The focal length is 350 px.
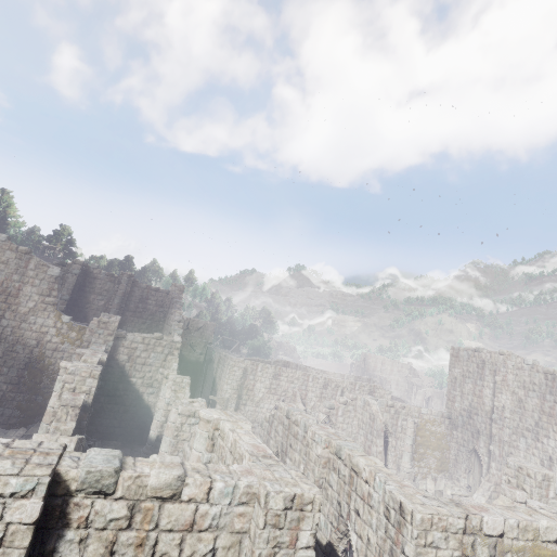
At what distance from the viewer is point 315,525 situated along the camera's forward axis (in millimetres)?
7164

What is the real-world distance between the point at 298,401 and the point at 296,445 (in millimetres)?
12227

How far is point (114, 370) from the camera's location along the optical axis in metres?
24.1

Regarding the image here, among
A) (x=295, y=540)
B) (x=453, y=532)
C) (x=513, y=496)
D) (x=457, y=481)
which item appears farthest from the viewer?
(x=457, y=481)

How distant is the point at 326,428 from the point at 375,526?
470 centimetres

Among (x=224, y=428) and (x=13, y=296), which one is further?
(x=13, y=296)

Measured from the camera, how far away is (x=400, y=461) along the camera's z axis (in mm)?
29788

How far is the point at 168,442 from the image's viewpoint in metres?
15.8

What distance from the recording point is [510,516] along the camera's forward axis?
30.7 ft

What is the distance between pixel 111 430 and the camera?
23.7 m

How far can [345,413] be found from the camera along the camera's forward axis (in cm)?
2890

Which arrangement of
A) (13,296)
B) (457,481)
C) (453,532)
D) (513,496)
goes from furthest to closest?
(457,481), (13,296), (513,496), (453,532)

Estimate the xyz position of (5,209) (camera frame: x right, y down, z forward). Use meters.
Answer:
(-44.95, -11.31, 55.22)

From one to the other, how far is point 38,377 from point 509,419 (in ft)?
110

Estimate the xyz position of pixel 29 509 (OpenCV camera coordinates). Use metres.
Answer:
(-3.78, 3.50, 5.32)

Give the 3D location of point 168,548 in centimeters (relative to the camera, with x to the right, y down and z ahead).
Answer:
(-199, 483, 640)

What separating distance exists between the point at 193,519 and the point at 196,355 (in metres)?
37.0

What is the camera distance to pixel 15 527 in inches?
208

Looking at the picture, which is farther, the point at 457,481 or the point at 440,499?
the point at 457,481

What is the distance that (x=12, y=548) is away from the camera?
17.2 feet

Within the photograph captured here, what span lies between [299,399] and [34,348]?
18.9 metres

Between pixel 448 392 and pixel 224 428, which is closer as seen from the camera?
pixel 224 428

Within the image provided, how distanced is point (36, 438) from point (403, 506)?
1121 centimetres
